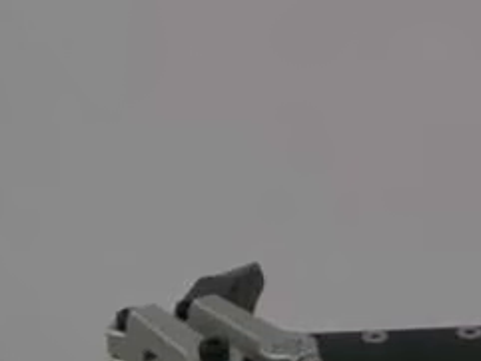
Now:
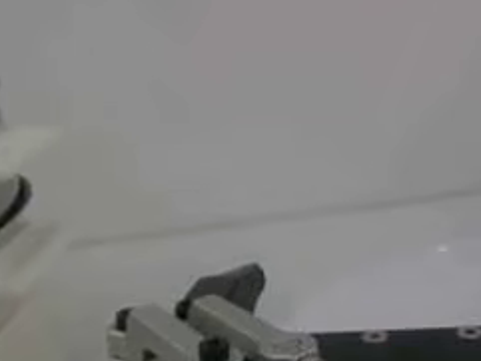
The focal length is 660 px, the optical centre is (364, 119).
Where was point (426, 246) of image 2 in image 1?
out of view
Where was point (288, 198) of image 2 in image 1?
out of view
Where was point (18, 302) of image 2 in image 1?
out of view
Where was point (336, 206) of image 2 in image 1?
out of view
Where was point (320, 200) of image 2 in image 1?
out of view
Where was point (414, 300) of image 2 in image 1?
out of view
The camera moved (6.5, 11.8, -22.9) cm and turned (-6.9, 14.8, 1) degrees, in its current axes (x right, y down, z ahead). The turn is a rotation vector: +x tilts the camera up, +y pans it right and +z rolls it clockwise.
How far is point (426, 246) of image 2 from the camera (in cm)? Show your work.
In image 1: out of view, so can't triangulate
Estimated depth: about 61.3 cm
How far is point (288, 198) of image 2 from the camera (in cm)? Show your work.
In image 1: out of view, so can't triangulate
Estimated depth: about 73.0 cm
